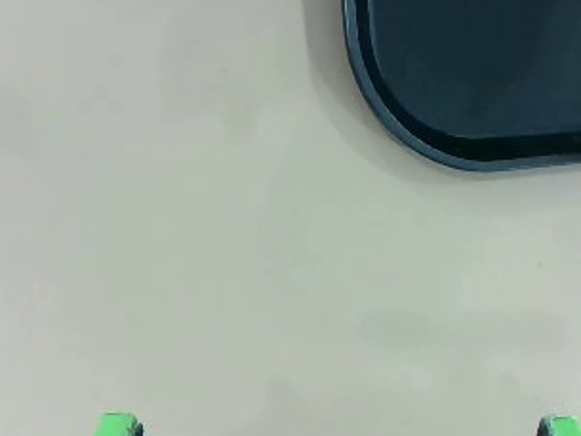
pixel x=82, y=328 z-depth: 27.0 centimetres
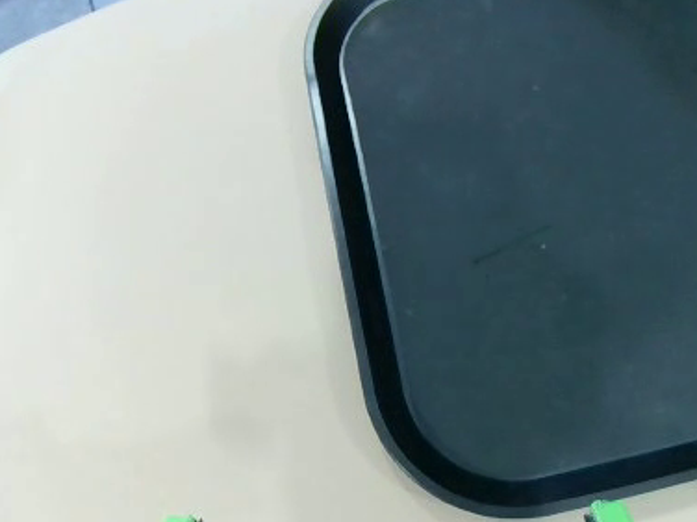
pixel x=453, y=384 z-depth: 25.8 centimetres
